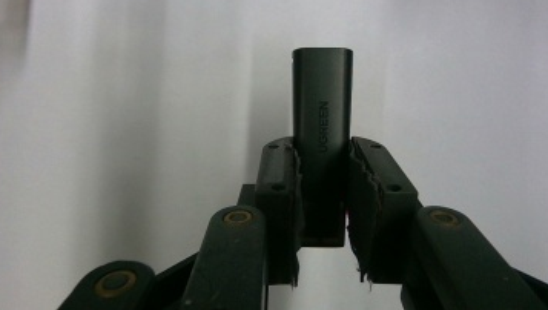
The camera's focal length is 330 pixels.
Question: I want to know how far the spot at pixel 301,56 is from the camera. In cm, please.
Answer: 8.3

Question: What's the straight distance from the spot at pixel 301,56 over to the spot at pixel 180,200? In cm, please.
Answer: 10.1

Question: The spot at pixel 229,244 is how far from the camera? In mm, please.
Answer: 63

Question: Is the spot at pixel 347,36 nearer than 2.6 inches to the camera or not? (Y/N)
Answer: N

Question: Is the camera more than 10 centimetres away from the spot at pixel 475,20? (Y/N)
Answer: Y

